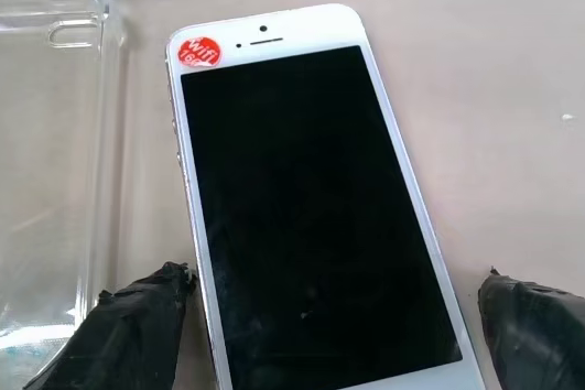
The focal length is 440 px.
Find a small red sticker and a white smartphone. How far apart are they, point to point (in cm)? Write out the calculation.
Small red sticker: at (198, 51), depth ≈ 12.3 cm
White smartphone: at (347, 370), depth ≈ 9.3 cm
Gap in the image plane ≈ 9.1 cm
Depth gap = 12.3 − 9.3 = 3.0 cm
Distance = √(gap in the image plane² + depth gap²) = √(9.1² + 3.0²) = 9.6 cm
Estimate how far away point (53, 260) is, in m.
0.11
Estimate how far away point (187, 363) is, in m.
0.10
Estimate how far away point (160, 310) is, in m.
0.08
